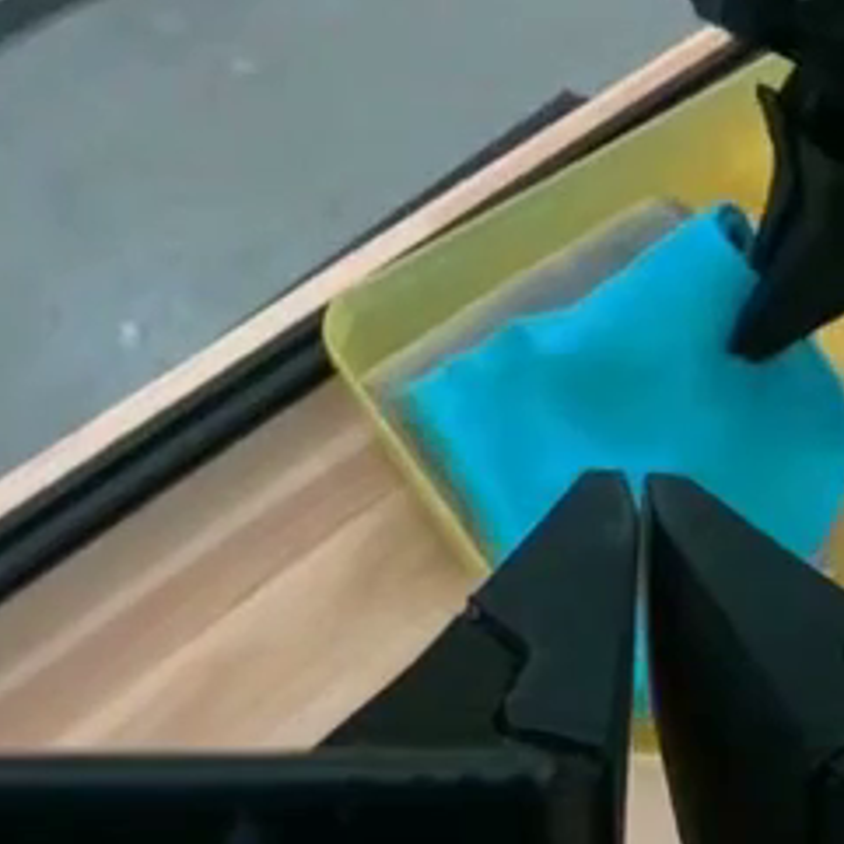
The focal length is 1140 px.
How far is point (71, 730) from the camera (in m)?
0.383
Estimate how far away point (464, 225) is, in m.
0.440
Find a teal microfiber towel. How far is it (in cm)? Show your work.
Pixel: (604, 383)
Edges: (486, 542), (816, 351)
Span in the image = sqrt((816 - 486)**2 + (542 - 351)**2) = 381 px
Actual span ~ 12.9 cm
Depth = focal length * actual span / span in the image = 1140 * 12.9 / 381 = 38.6 cm
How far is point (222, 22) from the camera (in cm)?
163.1
